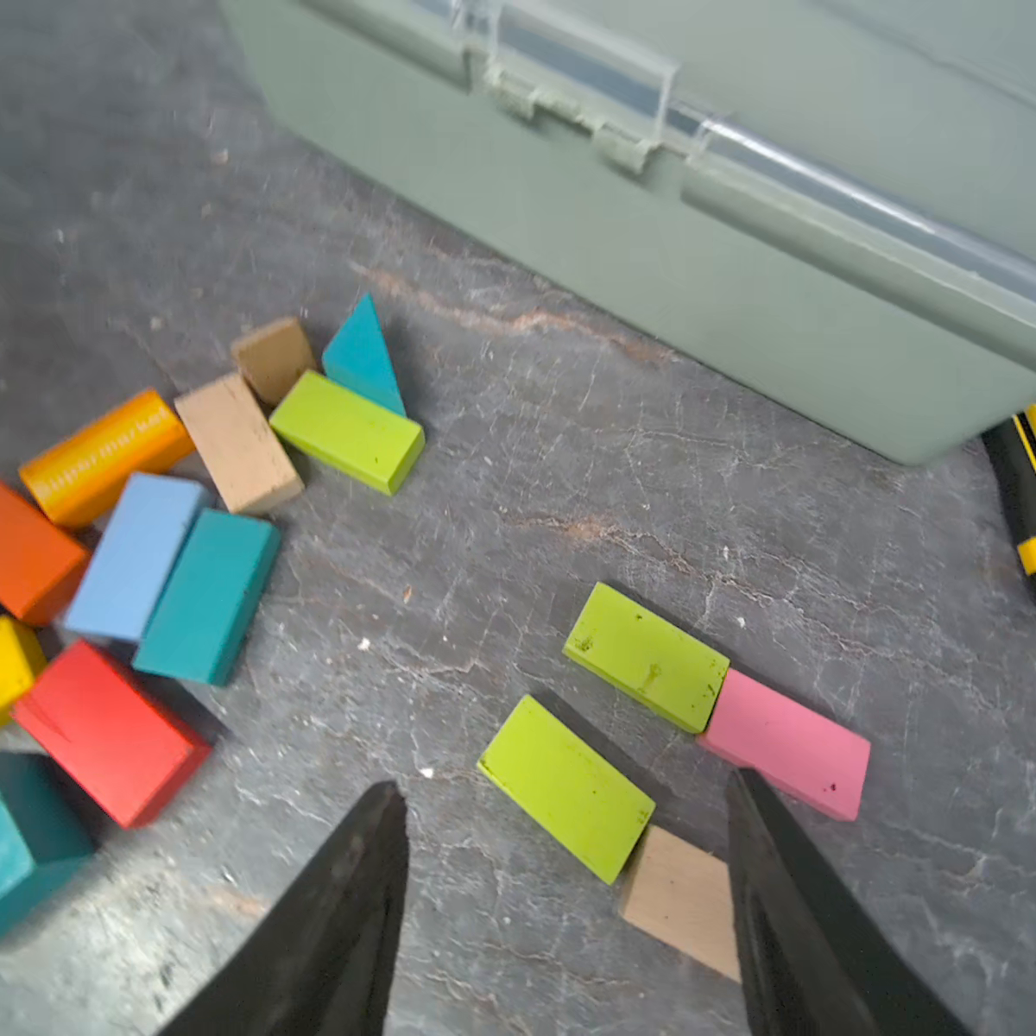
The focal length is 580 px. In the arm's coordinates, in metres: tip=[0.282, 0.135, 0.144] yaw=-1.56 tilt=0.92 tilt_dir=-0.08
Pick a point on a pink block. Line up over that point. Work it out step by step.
Pink block: pixel (761, 731)
Spot straight below the gripper: (520, 817)
Error right in the picture ≈ 0.091 m
Error up in the picture ≈ 0.028 m
Picture right, in the arm's axes = (cos(yaw), sin(yaw)) = (cos(-1.56), sin(-1.56)) = (0.011, -1.000)
Picture up, in the arm's axes = (-sin(yaw), cos(yaw)) = (1.000, 0.011)
Move = error right × picture right + error up × picture up = 0.091 × (0.011, -1.000) + 0.028 × (1.000, 0.011) = (0.029, -0.091) m
Goal = tip + move = (0.282, 0.135) + (0.029, -0.091) = (0.311, 0.044) m
Distance to move = √(0.029² + (-0.091)²) = 0.096 m
Lined up already (within 0.02 m)? 0.096 ≥ 0.02, so no
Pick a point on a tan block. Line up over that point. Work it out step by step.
Tan block: pixel (238, 447)
Spot straight below the gripper: (520, 817)
Error right in the picture ≈ -0.126 m
Error up in the picture ≈ 0.131 m
Picture right, in the arm's axes = (cos(yaw), sin(yaw)) = (cos(-1.56), sin(-1.56)) = (0.011, -1.000)
Picture up, in the arm's axes = (-sin(yaw), cos(yaw)) = (1.000, 0.011)
Move = error right × picture right + error up × picture up = -0.126 × (0.011, -1.000) + 0.131 × (1.000, 0.011) = (0.130, 0.127) m
Goal = tip + move = (0.282, 0.135) + (0.130, 0.127) = (0.412, 0.262) m
Distance to move = √(0.130² + 0.127²) = 0.182 m
Lined up already (within 0.02 m)? 0.182 ≥ 0.02, so no
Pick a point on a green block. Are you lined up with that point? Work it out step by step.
Green block: pixel (578, 796)
Spot straight below the gripper: (520, 817)
Error right in the picture ≈ 0.020 m
Error up in the picture ≈ 0.007 m
Picture right, in the arm's axes = (cos(yaw), sin(yaw)) = (cos(-1.56), sin(-1.56)) = (0.011, -1.000)
Picture up, in the arm's axes = (-sin(yaw), cos(yaw)) = (1.000, 0.011)
Move = error right × picture right + error up × picture up = 0.020 × (0.011, -1.000) + 0.007 × (1.000, 0.011) = (0.007, -0.020) m
Goal = tip + move = (0.282, 0.135) + (0.007, -0.020) = (0.289, 0.115) m
Distance to move = √(0.007² + (-0.020)²) = 0.021 m
Lined up (within 0.02 m)? 0.021 ≥ 0.02, so no
